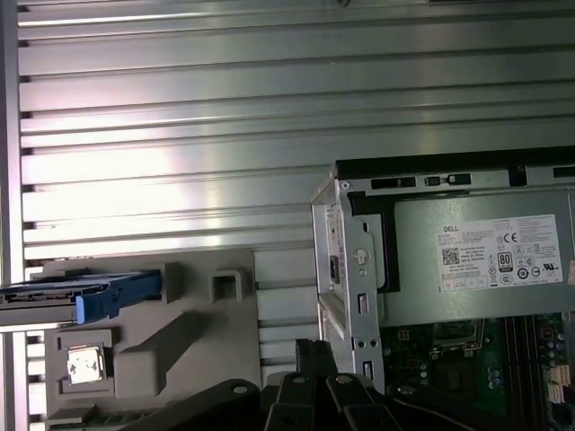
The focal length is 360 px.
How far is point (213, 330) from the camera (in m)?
0.364
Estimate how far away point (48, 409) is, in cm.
35.4
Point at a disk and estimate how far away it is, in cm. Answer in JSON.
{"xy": [91, 293], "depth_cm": 22.4}
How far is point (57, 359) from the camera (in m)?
0.354
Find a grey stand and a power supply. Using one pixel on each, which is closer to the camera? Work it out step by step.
Grey stand: at (181, 345), depth ~ 30.7 cm
Power supply: at (418, 270), depth ~ 21.8 cm
Comparison: 21.8 < 30.7
Answer: power supply
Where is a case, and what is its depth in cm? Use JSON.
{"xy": [359, 270], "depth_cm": 20.4}
